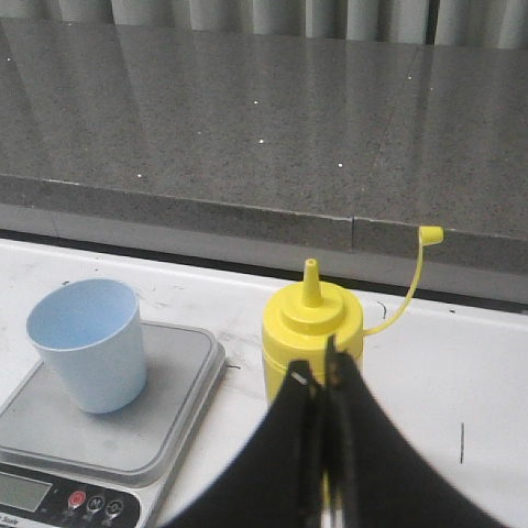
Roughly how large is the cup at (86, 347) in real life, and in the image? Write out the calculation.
Real size ≈ 9.8 cm
Endpoints: (78, 282), (95, 413)
Size in pixels = √((95 − 78)² + (413 − 282)²) = 132 px
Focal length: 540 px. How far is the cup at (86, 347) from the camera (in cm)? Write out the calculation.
Distance from the camera = focal length × real size ÷ size in pixels = 540 × 9.8 ÷ 132 = 40.1 cm
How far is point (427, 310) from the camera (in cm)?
56.2
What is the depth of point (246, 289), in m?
0.59
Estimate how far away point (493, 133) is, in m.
0.69
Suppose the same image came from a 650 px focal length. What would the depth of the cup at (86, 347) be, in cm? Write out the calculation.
Distance from the camera = focal length × real size ÷ size in pixels = 650 × 9.8 ÷ 132 = 48.3 cm
